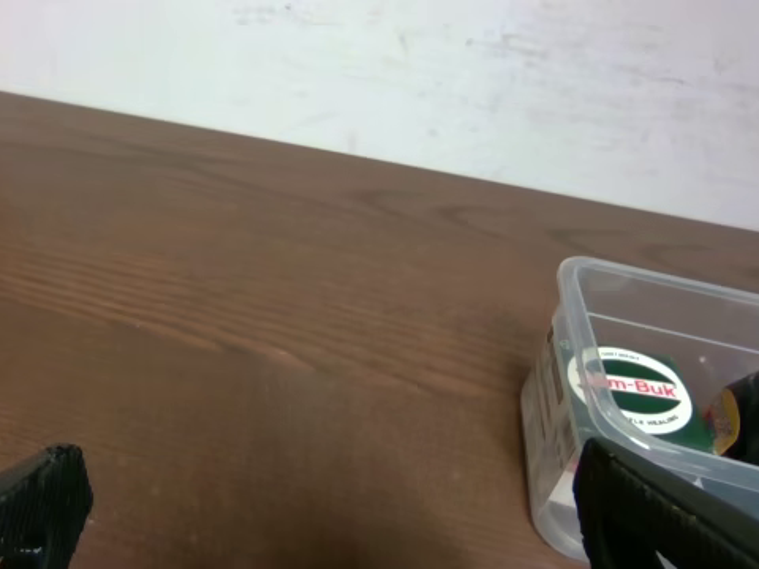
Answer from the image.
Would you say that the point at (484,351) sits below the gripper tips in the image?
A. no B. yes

A

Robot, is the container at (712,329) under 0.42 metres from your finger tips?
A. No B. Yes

B

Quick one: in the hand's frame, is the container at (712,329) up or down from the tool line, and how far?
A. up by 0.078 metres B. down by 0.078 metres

B

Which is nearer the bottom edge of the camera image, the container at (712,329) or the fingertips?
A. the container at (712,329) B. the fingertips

B

